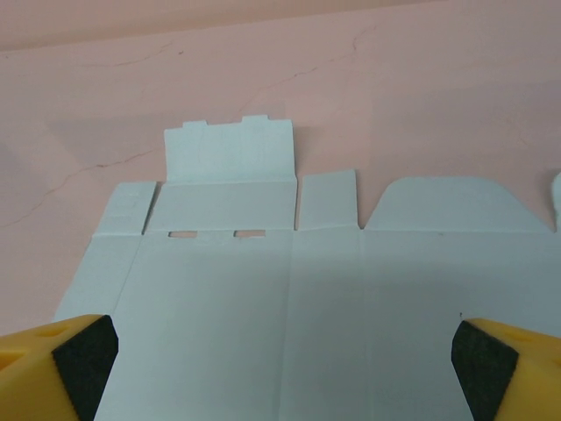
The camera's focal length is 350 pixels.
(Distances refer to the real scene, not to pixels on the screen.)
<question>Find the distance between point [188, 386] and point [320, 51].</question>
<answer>approx. 30.4 centimetres</answer>
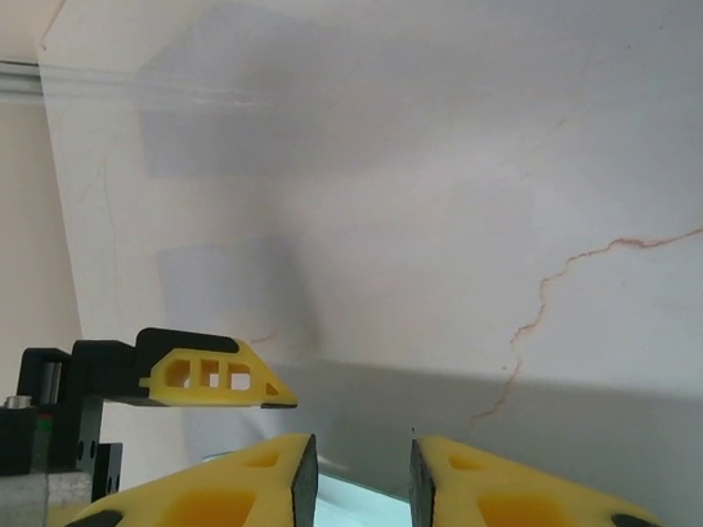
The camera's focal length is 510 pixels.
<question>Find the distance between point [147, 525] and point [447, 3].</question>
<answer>approx. 15.8 centimetres</answer>
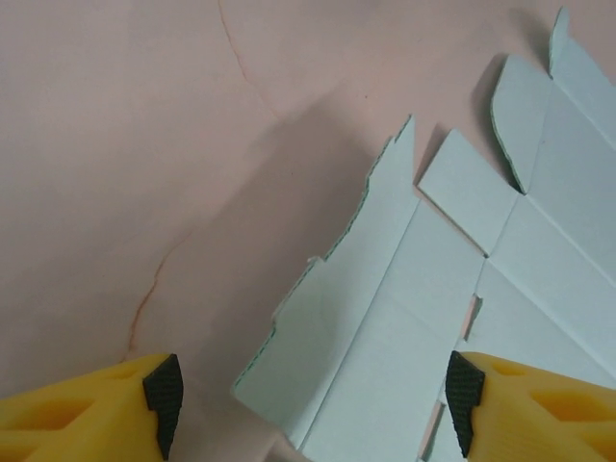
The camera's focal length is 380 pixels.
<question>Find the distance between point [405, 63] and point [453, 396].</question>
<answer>approx. 14.1 centimetres</answer>
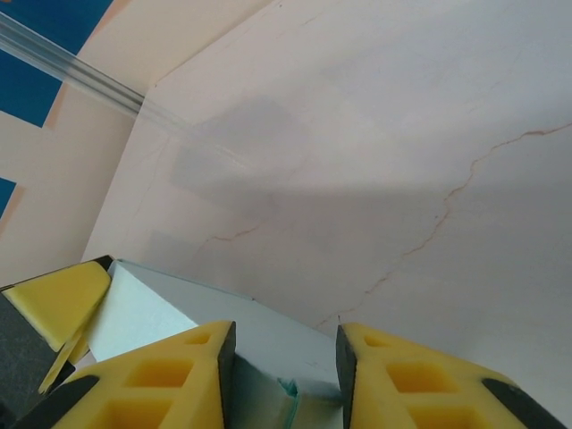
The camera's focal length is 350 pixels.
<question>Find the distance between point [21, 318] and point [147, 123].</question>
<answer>approx. 51.6 centimetres</answer>
